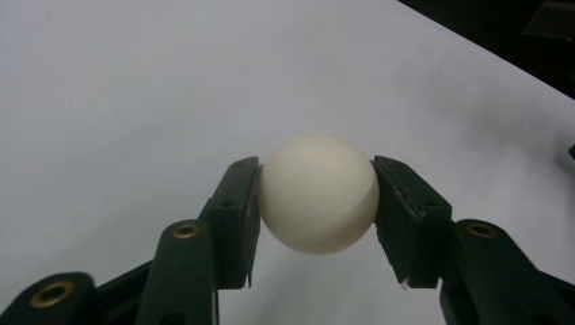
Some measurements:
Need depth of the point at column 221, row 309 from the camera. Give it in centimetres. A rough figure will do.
Roughly 15 centimetres
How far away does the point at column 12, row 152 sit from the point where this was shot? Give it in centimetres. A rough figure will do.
Roughly 17 centimetres
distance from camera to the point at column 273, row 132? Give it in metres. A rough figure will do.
Roughly 0.23 metres
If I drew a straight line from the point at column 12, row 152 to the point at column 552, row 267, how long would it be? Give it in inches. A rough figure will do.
Roughly 15 inches
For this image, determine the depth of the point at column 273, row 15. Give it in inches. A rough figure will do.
Roughly 13 inches
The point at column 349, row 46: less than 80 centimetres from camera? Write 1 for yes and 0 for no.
1
